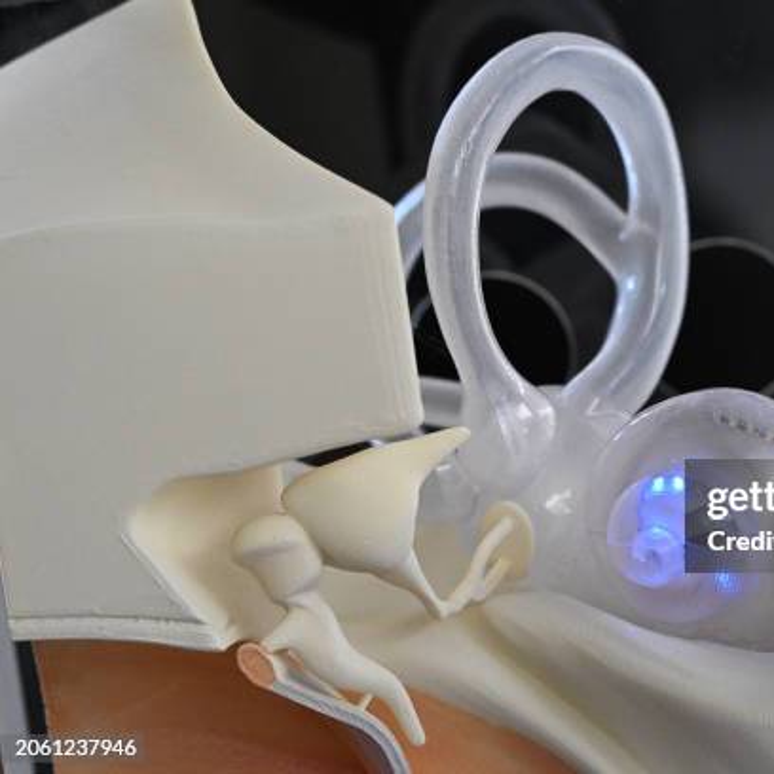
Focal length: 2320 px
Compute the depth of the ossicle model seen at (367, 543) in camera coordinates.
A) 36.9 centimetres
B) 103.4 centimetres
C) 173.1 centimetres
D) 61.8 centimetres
D) 61.8 centimetres
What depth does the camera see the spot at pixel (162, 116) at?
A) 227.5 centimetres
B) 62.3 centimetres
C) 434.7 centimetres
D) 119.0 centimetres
B) 62.3 centimetres
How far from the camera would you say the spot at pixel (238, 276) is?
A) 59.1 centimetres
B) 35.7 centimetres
A) 59.1 centimetres
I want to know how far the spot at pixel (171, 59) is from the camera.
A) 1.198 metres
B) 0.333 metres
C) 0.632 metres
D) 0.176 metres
C) 0.632 metres
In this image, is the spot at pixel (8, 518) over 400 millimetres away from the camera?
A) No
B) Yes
B) Yes
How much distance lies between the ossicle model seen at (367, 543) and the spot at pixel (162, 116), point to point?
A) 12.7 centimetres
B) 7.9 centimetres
A) 12.7 centimetres
